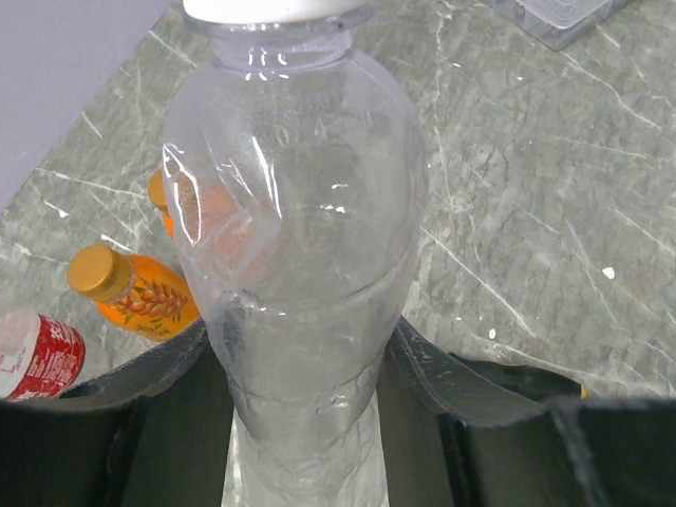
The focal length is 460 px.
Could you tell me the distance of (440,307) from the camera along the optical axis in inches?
15.25

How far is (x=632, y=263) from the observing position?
369 millimetres

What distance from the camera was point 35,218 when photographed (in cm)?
53.1

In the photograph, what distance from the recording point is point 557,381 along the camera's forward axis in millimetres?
322

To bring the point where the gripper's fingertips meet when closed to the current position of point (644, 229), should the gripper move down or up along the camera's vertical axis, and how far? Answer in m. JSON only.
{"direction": "up", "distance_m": 0.038}

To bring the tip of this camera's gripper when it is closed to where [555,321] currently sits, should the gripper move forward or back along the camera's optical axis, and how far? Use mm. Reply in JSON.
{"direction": "forward", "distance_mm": 214}

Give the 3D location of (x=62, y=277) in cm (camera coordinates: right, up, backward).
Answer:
(-30.0, -2.6, -48.9)

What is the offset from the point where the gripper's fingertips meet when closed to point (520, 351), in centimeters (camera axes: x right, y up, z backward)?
(15.2, -5.9, -21.1)

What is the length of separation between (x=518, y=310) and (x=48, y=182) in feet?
1.809

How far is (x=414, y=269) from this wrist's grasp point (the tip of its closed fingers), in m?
0.268

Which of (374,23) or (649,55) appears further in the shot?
(374,23)

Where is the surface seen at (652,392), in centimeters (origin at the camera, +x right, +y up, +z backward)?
(22.8, -10.1, -33.0)

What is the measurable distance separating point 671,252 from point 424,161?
0.721 feet

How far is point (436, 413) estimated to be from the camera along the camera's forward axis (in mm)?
64

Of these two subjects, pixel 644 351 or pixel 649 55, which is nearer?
pixel 644 351

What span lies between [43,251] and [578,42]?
619 millimetres

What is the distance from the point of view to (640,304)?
355mm

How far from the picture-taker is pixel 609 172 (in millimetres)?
404

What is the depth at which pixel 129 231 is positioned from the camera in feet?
1.617

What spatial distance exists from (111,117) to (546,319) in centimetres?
55.0

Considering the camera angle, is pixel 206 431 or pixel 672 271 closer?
pixel 206 431

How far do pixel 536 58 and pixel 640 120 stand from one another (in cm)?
12.0

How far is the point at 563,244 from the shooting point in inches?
15.24

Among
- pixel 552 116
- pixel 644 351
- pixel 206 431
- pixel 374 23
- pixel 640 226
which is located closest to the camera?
pixel 206 431

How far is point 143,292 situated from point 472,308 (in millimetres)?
268

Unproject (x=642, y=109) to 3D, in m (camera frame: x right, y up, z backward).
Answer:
(0.281, 0.133, -0.422)

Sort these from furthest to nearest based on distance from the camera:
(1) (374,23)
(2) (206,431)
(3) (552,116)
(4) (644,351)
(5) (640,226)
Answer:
1. (1) (374,23)
2. (3) (552,116)
3. (5) (640,226)
4. (4) (644,351)
5. (2) (206,431)
